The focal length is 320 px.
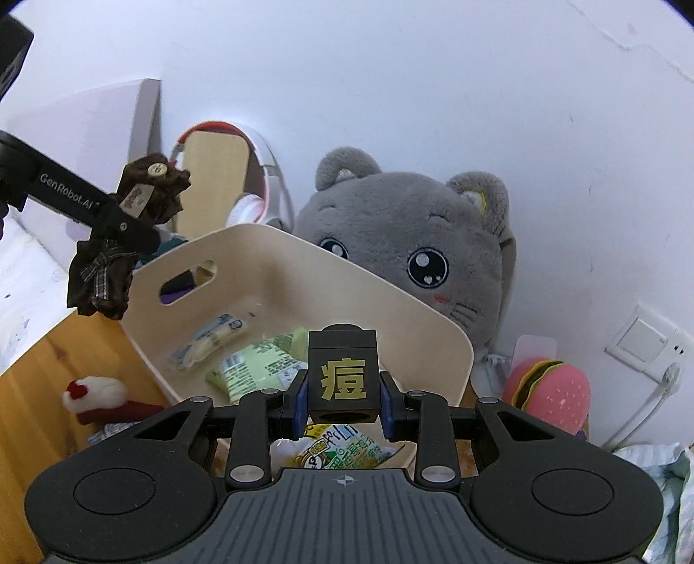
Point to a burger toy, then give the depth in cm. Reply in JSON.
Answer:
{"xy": [547, 391], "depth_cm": 26.0}

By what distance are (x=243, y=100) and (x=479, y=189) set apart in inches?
13.17

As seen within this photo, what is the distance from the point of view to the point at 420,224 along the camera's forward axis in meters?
0.315

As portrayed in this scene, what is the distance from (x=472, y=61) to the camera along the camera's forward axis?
24.3cm

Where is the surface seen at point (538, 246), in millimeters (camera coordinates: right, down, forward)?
(223, -69, 322)

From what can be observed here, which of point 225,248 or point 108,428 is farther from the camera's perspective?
point 225,248

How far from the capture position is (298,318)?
39.8cm

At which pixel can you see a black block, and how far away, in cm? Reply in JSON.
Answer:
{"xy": [343, 373], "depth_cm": 12.6}

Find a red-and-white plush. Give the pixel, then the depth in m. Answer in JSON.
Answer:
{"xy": [96, 395], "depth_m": 0.238}

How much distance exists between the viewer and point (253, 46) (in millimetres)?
318

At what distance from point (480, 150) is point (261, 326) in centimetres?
32.8

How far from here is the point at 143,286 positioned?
11.13 inches

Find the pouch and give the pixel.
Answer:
(106, 280)

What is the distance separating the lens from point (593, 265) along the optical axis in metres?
0.298

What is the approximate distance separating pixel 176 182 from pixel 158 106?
40.9 centimetres

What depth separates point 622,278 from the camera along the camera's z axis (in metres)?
0.284

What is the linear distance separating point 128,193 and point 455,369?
0.299 metres

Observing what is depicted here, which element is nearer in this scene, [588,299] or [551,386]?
[551,386]

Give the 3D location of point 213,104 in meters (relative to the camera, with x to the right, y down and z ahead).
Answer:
(-0.198, -0.305, 0.392)

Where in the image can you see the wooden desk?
(48, 360)

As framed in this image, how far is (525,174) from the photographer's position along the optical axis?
287 millimetres

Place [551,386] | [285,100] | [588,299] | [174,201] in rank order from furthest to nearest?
[285,100] → [588,299] → [551,386] → [174,201]

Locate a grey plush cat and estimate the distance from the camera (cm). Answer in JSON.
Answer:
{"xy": [412, 243], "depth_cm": 32.2}
